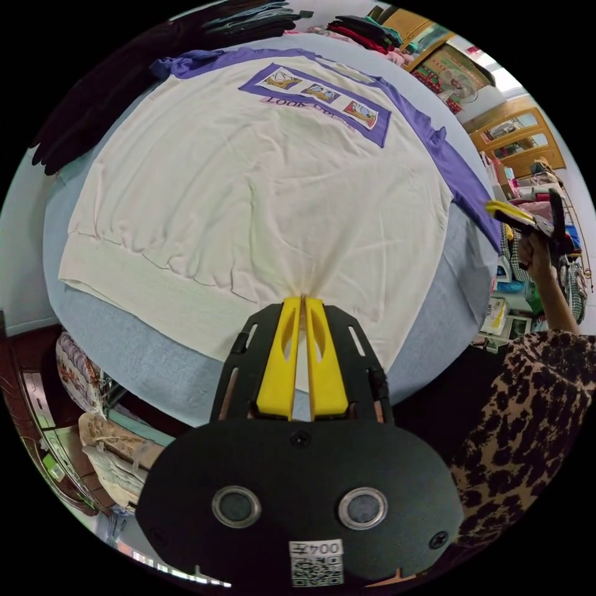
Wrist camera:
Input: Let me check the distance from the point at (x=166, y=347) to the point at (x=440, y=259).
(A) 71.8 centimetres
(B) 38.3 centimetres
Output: B
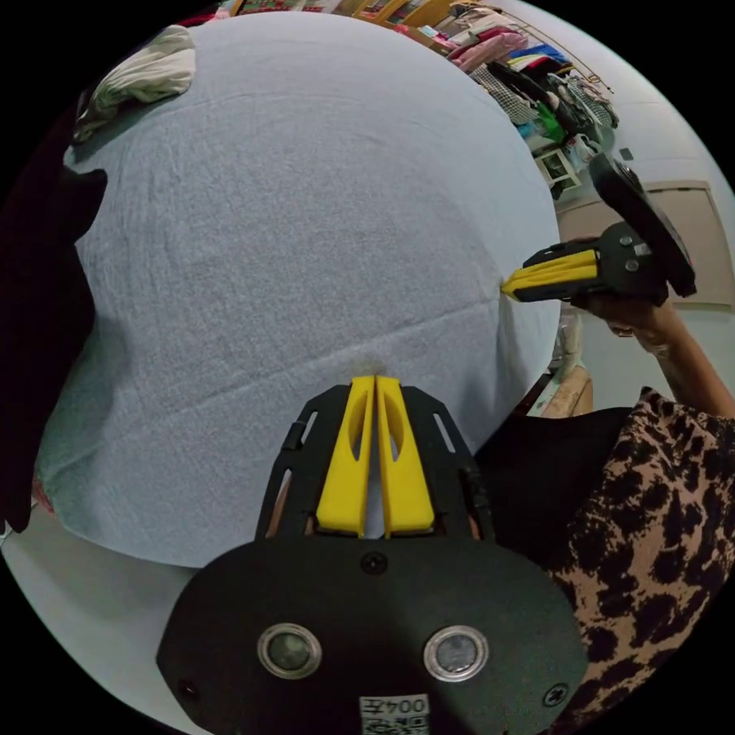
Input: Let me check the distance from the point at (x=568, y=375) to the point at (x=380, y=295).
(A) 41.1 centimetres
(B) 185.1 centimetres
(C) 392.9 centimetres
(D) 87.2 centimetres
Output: B
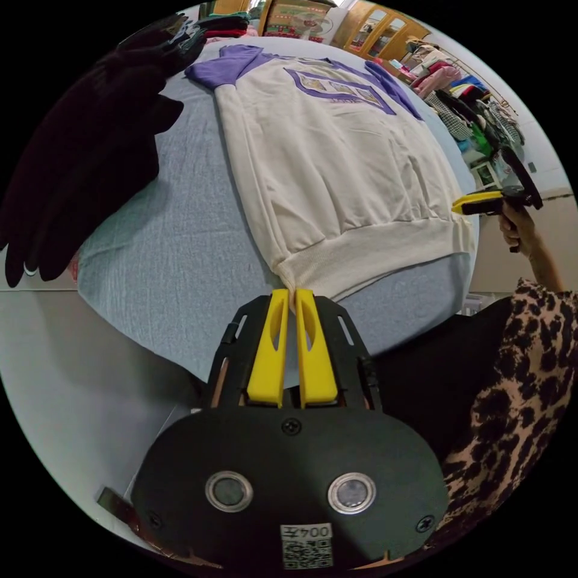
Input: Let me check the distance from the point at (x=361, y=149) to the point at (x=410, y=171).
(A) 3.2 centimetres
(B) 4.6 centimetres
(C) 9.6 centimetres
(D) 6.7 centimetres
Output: C
